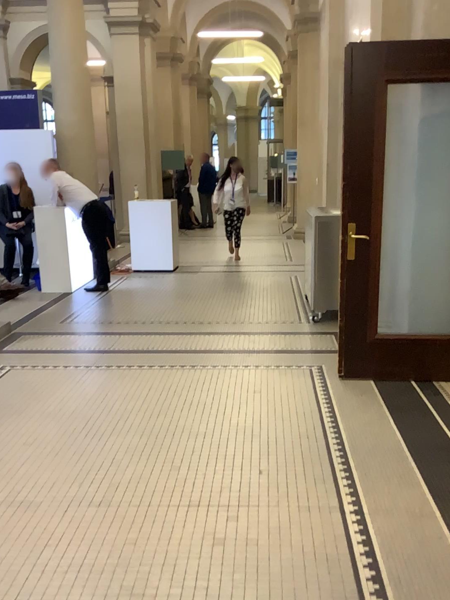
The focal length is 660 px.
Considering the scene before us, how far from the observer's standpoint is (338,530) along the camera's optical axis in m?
2.64

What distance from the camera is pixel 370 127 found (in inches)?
165

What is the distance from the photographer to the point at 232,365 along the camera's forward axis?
4.92 m

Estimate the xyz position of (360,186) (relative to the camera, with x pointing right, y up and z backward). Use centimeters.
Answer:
(87, 73, -428)

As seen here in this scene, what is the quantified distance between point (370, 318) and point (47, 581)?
279 centimetres

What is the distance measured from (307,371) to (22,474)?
2198 millimetres

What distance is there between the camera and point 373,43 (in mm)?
4335

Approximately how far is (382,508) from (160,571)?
1001 mm

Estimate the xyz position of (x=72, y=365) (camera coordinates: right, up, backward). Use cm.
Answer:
(-112, -48, -492)

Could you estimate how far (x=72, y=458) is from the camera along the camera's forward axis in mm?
3360

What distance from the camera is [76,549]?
2.56 meters

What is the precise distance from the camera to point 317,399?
4163 millimetres

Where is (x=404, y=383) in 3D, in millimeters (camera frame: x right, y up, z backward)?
(1201, -561, -4381)

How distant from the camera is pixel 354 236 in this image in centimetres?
437

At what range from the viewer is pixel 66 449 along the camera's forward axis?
137 inches

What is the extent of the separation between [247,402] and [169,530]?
60.6 inches

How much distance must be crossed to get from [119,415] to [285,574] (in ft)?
5.97
